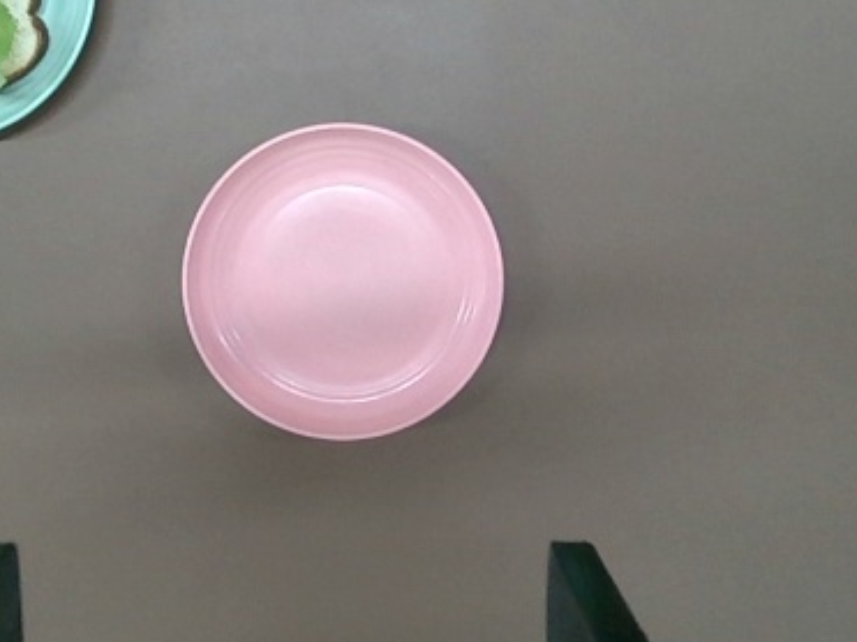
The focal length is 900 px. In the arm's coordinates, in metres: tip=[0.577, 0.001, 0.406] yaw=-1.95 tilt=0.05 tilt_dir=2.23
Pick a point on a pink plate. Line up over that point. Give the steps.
Pink plate: pixel (343, 273)
Spot straight below the gripper: (341, 239)
Gap right in the image: about 0.000 m
Gap up in the image: about -0.022 m
Image right, in the arm's axes = (cos(yaw), sin(yaw)) = (cos(-1.95), sin(-1.95)) = (-0.370, -0.929)
Image up, in the arm's axes = (-sin(yaw), cos(yaw)) = (0.929, -0.370)
Move = gap right * image right + gap up * image up = 0.000 * (-0.370, -0.929) + (-0.022) * (0.929, -0.370) = (-0.020, 0.008) m
Goal = tip + move = (0.577, 0.001) + (-0.020, 0.008) = (0.557, 0.009) m
Length of the move = sqrt((-0.020)^2 + 0.008^2) = 0.022 m
Lined up to begin with (within 0.02 m)? 0.022 >= 0.02, so no
